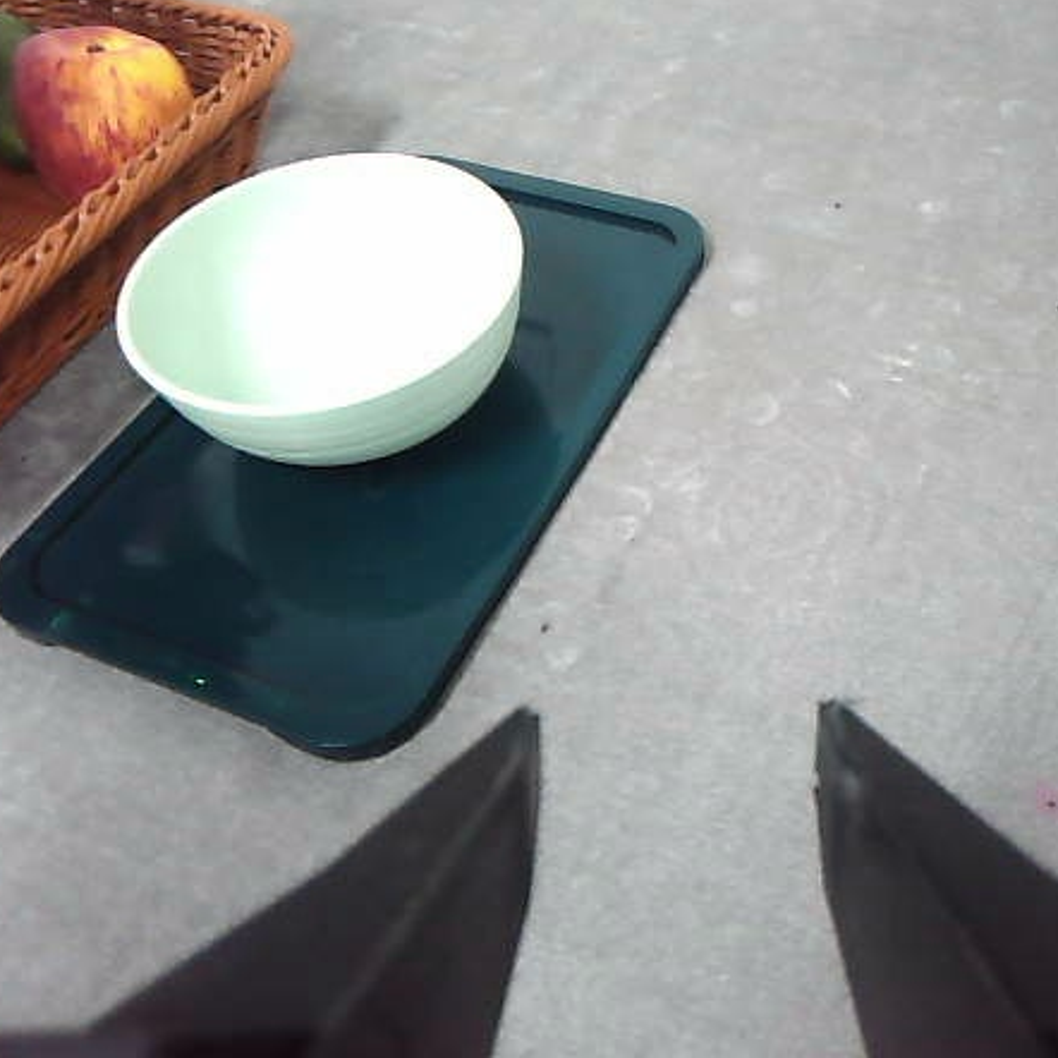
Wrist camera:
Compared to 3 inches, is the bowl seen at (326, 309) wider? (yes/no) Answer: yes
